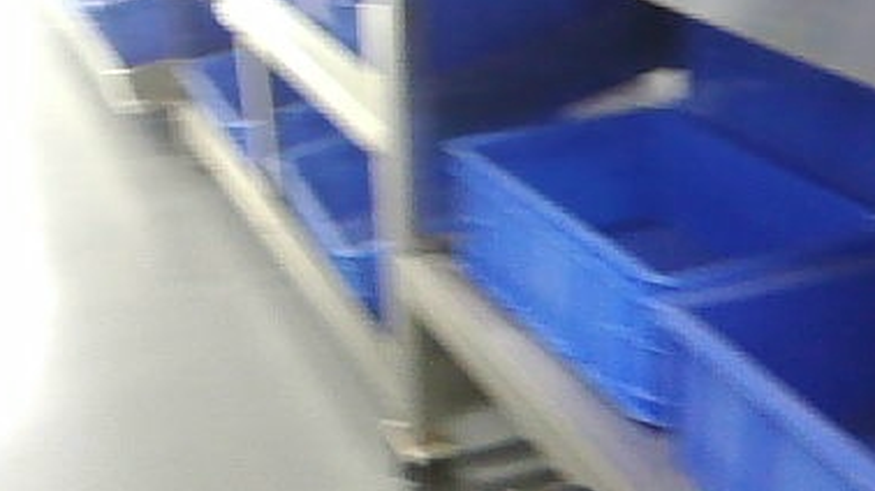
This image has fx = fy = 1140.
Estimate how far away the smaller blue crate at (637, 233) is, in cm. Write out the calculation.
Physical span ≈ 29.1 cm
Edge pixels: (545, 339), (723, 135)
Apparent span = sqrt((723 - 545)^2 + (339 - 135)^2) = 271 px
Depth = focal length * physical span / apparent span = 1140 * 29.1 / 271 = 122.4 cm
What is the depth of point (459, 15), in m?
1.415
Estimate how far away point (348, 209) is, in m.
2.074
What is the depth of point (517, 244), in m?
1.310
